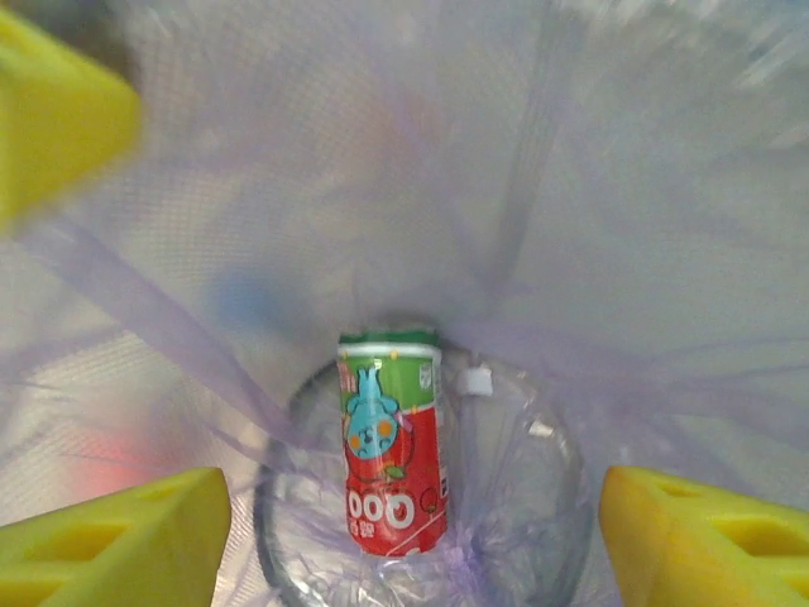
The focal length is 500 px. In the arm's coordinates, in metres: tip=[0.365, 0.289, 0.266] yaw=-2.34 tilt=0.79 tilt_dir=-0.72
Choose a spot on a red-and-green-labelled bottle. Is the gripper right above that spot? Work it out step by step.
Red-and-green-labelled bottle: pixel (389, 443)
Spot straight below the gripper: (428, 482)
Gap right in the picture ≈ -0.021 m
Gap up in the picture ≈ 0.020 m
Picture right, in the arm's axes = (cos(yaw), sin(yaw)) = (cos(-2.34), sin(-2.34)) = (-0.696, -0.718)
Picture up, in the arm's axes = (-sin(yaw), cos(yaw)) = (0.718, -0.696)
Move = gap right · picture right + gap up · picture up = -0.021 · (-0.696, -0.718) + 0.020 · (0.718, -0.696) = (0.029, 0.001) m
New position = tip + move = (0.365, 0.289) + (0.029, 0.001) = (0.394, 0.290) m
Length of the move = √(0.029² + 0.001²) = 0.029 m
Lined up (within 0.02 m)? 0.029 ≥ 0.02, so no
